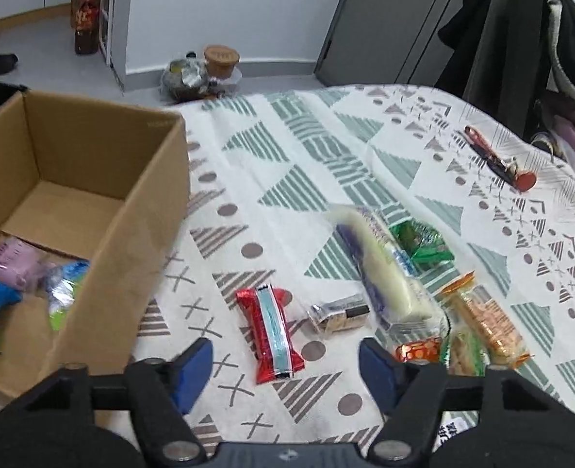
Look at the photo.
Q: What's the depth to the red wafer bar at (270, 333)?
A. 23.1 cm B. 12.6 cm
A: A
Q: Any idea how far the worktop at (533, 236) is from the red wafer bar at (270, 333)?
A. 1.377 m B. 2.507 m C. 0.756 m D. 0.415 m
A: D
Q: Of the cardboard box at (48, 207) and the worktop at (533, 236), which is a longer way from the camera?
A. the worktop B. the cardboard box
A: A
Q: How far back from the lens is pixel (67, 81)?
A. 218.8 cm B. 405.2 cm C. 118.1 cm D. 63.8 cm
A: C
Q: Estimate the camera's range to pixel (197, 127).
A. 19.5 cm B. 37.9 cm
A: B
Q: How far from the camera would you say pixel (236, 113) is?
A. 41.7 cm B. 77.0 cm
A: A
